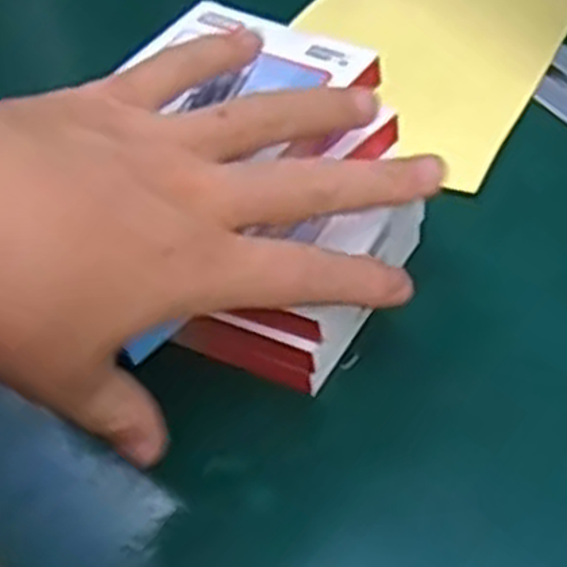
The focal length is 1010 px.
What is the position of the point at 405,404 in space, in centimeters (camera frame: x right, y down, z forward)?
(4.5, 4.4, 36.8)

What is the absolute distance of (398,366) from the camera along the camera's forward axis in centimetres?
38.0

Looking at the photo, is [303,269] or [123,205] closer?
[123,205]

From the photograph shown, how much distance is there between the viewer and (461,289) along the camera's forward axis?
402mm

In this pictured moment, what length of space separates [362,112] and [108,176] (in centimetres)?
10.8

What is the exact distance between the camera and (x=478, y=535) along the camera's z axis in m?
0.32

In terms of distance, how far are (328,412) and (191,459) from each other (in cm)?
5.1

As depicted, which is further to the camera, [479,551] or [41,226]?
[479,551]

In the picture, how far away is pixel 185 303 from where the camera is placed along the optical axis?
0.975ft

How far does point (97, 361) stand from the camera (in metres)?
0.29

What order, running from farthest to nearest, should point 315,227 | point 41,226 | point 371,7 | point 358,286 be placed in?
point 371,7 > point 315,227 > point 358,286 > point 41,226

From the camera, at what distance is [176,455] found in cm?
36.6

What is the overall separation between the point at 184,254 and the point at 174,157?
0.103 feet

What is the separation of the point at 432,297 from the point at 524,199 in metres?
0.07

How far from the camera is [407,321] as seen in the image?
15.57 inches

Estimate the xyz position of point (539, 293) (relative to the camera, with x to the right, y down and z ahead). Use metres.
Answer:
(0.103, 0.004, 0.399)

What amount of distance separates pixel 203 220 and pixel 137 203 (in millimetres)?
21

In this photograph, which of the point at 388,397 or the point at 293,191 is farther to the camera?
the point at 388,397

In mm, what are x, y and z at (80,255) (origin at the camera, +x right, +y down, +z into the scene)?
(-52, -7, 273)

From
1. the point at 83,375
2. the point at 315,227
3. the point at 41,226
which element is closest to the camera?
the point at 41,226

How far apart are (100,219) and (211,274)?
3.8cm

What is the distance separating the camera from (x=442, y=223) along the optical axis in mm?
421

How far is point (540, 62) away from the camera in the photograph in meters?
0.48
